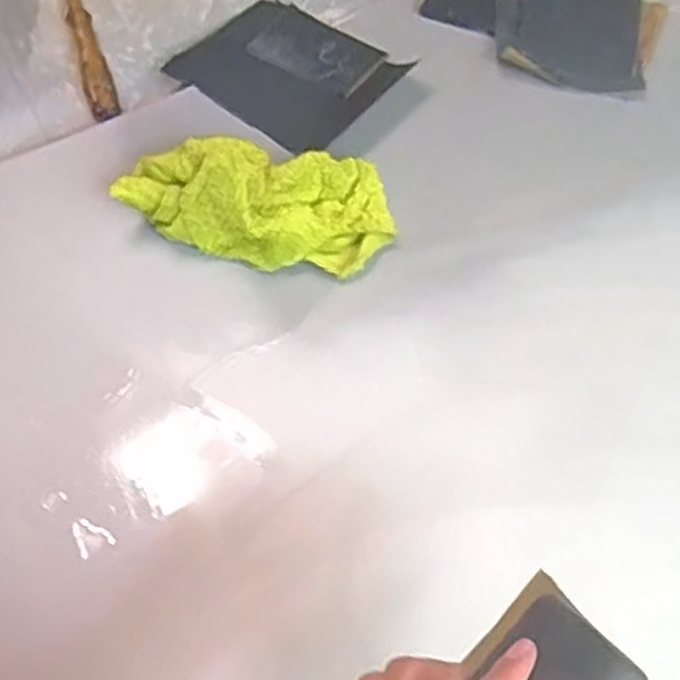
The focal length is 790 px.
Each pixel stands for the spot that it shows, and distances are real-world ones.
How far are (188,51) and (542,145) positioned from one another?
0.329 metres

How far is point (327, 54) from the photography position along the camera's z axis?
724mm

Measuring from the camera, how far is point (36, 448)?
24.09 inches

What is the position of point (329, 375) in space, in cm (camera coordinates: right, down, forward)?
(-0.8, 2.8, 60.9)

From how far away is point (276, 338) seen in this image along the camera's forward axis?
61.9cm

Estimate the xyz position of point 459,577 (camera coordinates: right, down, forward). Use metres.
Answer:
(0.087, 0.172, 0.562)

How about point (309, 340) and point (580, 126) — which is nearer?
point (309, 340)

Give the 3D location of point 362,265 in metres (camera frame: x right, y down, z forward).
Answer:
(0.018, -0.059, 0.633)

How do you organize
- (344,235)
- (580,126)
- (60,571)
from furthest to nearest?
(580,126) > (344,235) > (60,571)

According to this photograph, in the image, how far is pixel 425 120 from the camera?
0.687m

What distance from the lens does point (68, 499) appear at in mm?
591

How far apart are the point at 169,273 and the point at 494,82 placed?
12.98 inches

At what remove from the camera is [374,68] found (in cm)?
71.4

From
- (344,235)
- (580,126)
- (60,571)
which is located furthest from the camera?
(580,126)

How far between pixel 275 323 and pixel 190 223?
0.099 metres

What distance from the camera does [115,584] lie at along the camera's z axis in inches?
21.63

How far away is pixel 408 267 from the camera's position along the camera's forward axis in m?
0.642

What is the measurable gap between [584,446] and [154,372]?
0.341 metres

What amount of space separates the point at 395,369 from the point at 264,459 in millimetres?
123

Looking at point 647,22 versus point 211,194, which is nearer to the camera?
point 211,194

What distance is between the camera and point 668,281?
66.0 centimetres

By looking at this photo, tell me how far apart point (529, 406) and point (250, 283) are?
0.789 ft

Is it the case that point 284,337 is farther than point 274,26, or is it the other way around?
point 274,26
